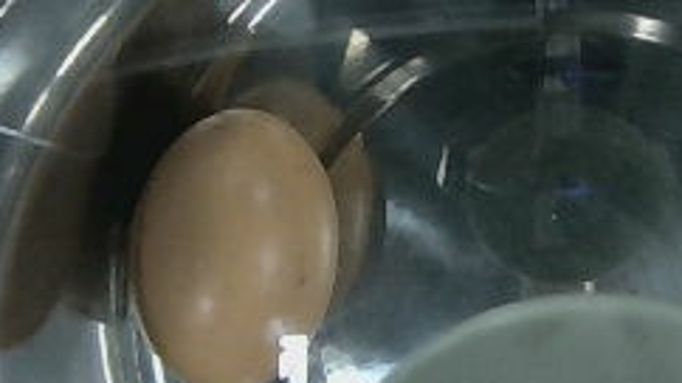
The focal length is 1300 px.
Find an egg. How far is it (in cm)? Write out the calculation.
Position in the image: (238, 226)
Edge pixels: (131, 252), (336, 252)
Span in pixels = 336 − 131 = 205 px
True span ≈ 4.0 cm
Distance from the camera = focal length × true span ÷ span in pixels = 1300 × 4.0 ÷ 205 = 25.4 cm
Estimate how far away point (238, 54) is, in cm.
25.9
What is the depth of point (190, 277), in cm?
25.2
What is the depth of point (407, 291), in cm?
29.1
